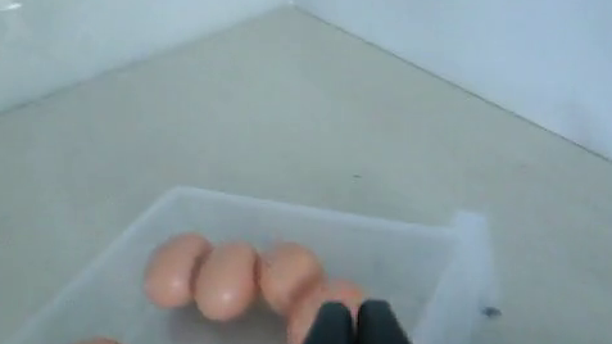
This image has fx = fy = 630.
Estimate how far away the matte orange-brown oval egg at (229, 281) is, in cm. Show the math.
Actual size ≈ 3.8 cm
Opposite edges: (196, 281), (255, 281)
Apparent size = 255 - 196 = 59 px
Depth = focal length * actual size / apparent size = 630 * 3.8 / 59 = 40.6 cm
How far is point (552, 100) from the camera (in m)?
0.537
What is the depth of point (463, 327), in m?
0.385
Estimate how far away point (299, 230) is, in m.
0.426
